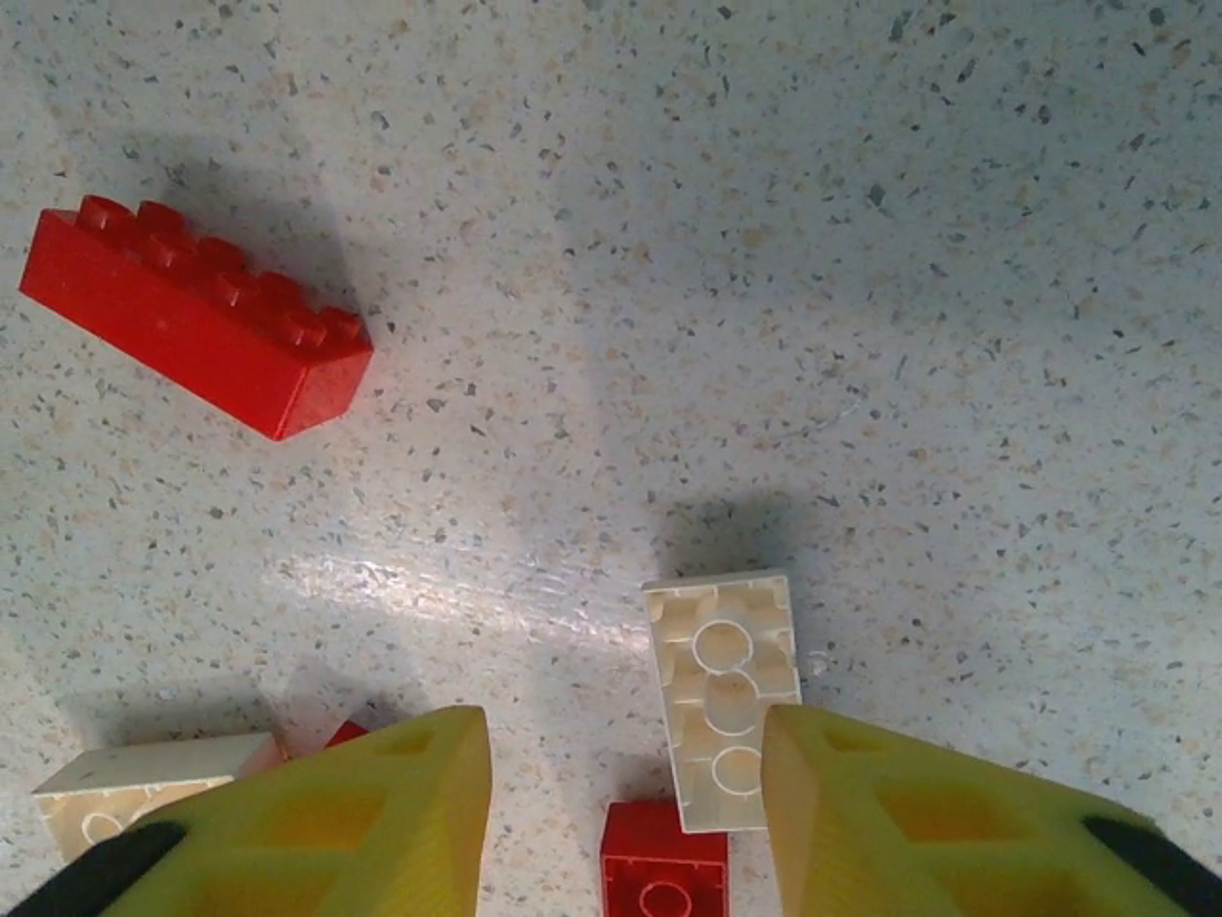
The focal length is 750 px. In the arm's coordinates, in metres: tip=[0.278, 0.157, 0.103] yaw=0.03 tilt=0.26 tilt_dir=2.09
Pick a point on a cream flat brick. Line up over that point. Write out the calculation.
Cream flat brick: at (726, 698)
Spot straight below the gripper: (669, 521)
Gap right in the picture ≈ 0.014 m
Gap up in the picture ≈ -0.034 m
Picture right, in the arm's axes = (cos(yaw), sin(yaw)) = (cos(0.03), sin(0.03)) = (1.000, 0.030)
Picture up, in the arm's axes = (-sin(yaw), cos(yaw)) = (-0.030, 1.000)
Move = gap right × picture right + gap up × picture up = 0.014 × (1.000, 0.030) + (-0.034) × (-0.030, 1.000) = (0.015, -0.034) m
Target = tip + move = (0.278, 0.157) + (0.015, -0.034) = (0.293, 0.123) m
Distance to move = √(0.015² + (-0.034)²) = 0.037 m
Lined up before moving (within 0.02 m)? 0.037 ≥ 0.02, so no
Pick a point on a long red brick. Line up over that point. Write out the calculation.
Long red brick: at (197, 316)
Spot straight below the gripper: (669, 521)
Gap right in the picture ≈ -0.094 m
Gap up in the picture ≈ 0.052 m
Picture right, in the arm's axes = (cos(yaw), sin(yaw)) = (cos(0.03), sin(0.03)) = (1.000, 0.030)
Picture up, in the arm's axes = (-sin(yaw), cos(yaw)) = (-0.030, 1.000)
Move = gap right × picture right + gap up × picture up = -0.094 × (1.000, 0.030) + 0.052 × (-0.030, 1.000) = (-0.096, 0.049) m
Target = tip + move = (0.278, 0.157) + (-0.096, 0.049) = (0.182, 0.206) m
Distance to move = √((-0.096)² + 0.049²) = 0.108 m
Lined up before moving (within 0.02 m)? 0.108 ≥ 0.02, so no
